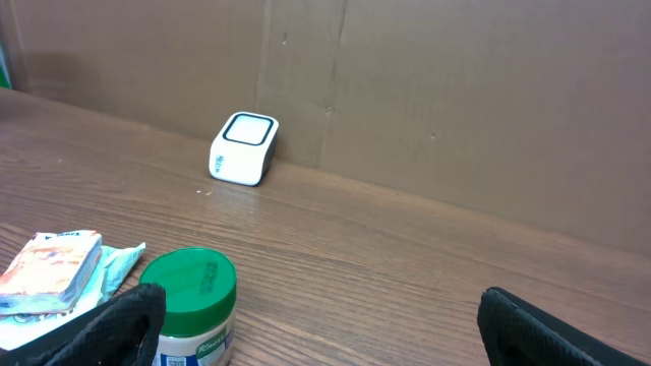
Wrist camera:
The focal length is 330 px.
Operator: Which one is farther, camera-wise: the point at (426, 201) or the point at (530, 298)?
Robot: The point at (426, 201) is deeper.
Operator: Need depth of the point at (579, 190) from the camera. No need to be exact.
Robot: It's 550 mm away.
Operator: Not the pixel distance, the real one: how far is the point at (579, 190) from the point at (575, 289)? No need to be exact.
Robot: 196 mm or so.
Operator: How far is the point at (530, 298) away from the point at (180, 227)? No need to be exact.
Robot: About 447 mm, straight-line.
Operator: What's the distance to the point at (250, 328) from the camera position? No need to be exact.
Robot: Maybe 300 mm.
Operator: How far away from the viewer does the point at (575, 289) sit? No need to be exact.
Robot: The depth is 437 mm.
Operator: Give me the range from the camera to the point at (486, 148). No need to be exact.
Robot: Depth: 567 mm.
Operator: Taking depth into account, what's the distance between the point at (486, 148) and the point at (426, 201)? No need to be exact.
Robot: Looks like 137 mm.
